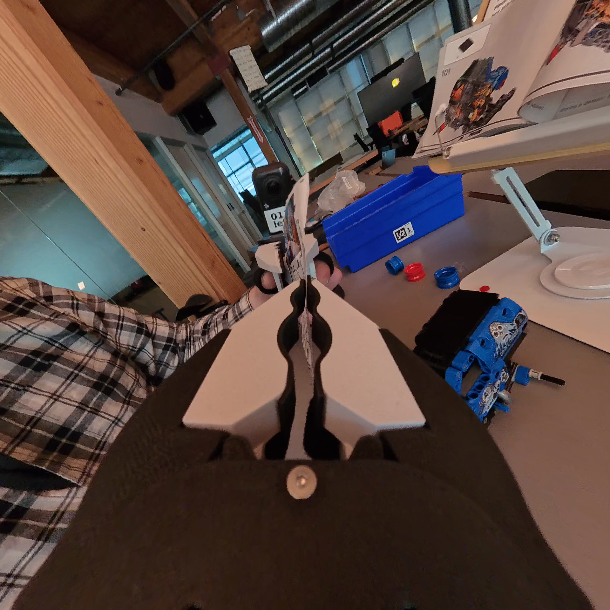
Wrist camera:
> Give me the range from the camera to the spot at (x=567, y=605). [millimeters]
Roughly 39 millimeters
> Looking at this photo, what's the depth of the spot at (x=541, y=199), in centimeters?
Roughly 44.0 centimeters
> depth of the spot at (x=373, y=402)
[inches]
Roughly 2.7 inches
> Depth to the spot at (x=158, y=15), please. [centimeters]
Roughly 326.8 centimeters
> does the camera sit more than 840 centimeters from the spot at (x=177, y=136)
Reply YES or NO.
NO
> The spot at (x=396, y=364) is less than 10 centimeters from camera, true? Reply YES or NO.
YES
